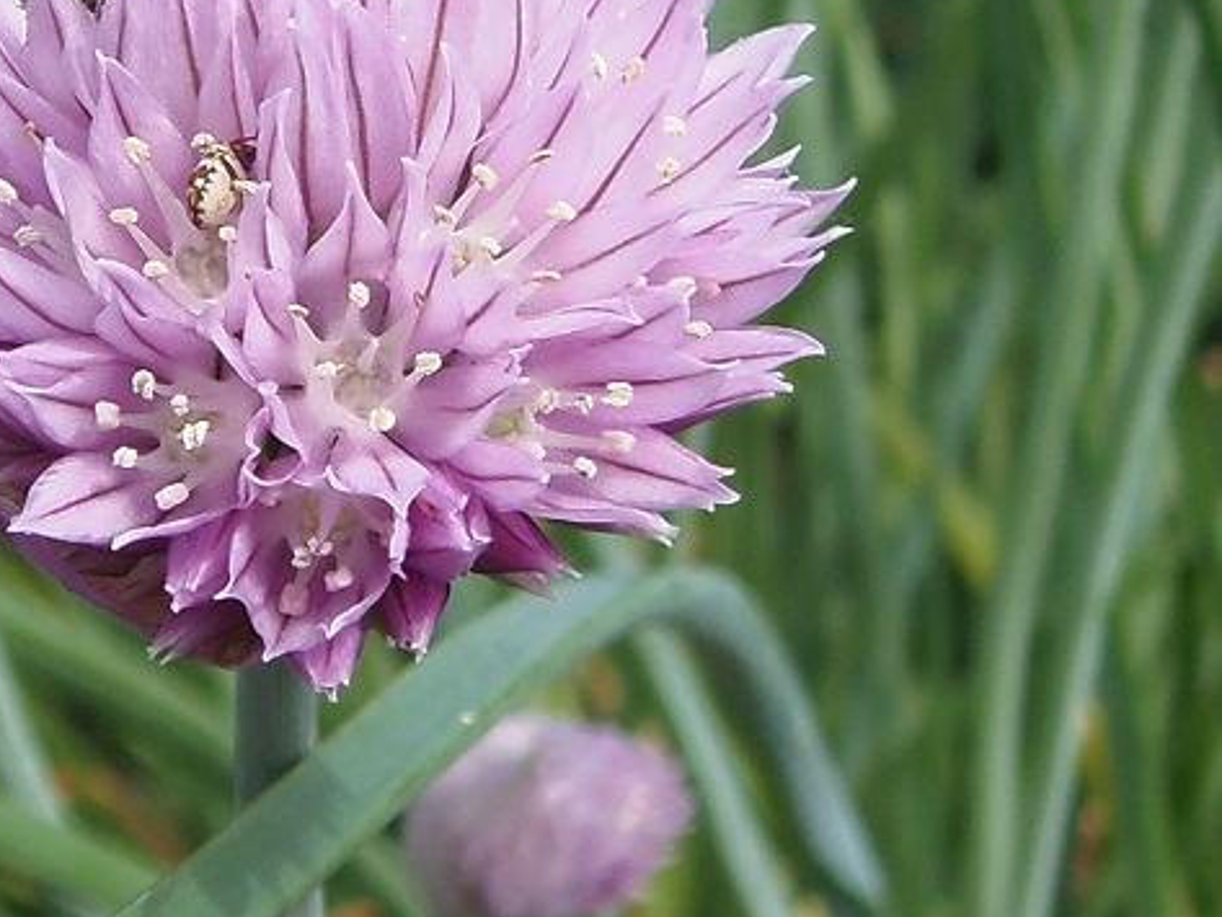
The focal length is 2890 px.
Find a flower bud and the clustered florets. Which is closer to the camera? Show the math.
Flower bud: at (546, 825), depth: about 14.3 cm
Clustered florets: at (313, 215), depth: about 10.2 cm
Comparison: 10.2 < 14.3
Closer: clustered florets
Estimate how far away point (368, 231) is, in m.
0.10
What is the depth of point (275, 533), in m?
0.10
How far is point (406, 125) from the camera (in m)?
0.10
